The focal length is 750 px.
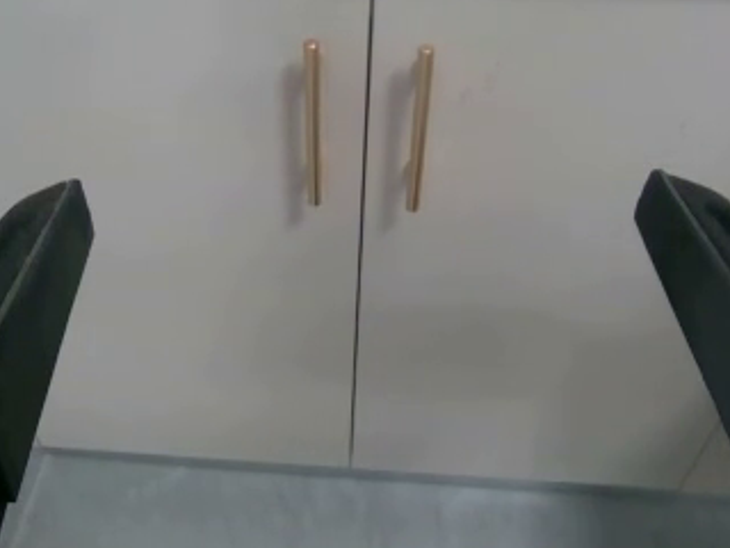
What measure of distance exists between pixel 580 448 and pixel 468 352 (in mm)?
225

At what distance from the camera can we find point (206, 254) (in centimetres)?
68.7

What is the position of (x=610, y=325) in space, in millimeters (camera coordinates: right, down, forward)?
(236, 50, 738)

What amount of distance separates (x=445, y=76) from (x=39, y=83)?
0.32 m

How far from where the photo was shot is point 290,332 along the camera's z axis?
76.3cm

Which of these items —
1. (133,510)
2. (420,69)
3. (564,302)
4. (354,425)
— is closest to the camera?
(420,69)

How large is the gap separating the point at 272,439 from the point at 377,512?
0.21 metres

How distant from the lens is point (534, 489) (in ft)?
3.48

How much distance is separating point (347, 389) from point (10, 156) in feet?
1.41

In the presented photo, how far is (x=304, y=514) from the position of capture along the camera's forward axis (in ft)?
3.34

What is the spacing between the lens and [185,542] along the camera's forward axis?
985 millimetres

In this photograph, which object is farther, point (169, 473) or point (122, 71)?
point (169, 473)

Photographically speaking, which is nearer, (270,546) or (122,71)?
(122,71)

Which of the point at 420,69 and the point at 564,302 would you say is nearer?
the point at 420,69

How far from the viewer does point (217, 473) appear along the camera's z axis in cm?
105.0

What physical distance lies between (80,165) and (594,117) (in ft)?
1.38

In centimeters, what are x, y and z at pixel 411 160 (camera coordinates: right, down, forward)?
(3.5, -8.8, 57.8)

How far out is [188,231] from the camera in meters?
0.67

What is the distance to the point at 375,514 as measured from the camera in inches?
40.32

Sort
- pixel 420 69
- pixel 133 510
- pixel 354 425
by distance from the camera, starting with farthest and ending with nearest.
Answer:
pixel 133 510 > pixel 354 425 > pixel 420 69

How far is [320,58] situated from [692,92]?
276mm

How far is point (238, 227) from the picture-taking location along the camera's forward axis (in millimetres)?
660

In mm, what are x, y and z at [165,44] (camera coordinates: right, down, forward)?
(-150, -171, 531)
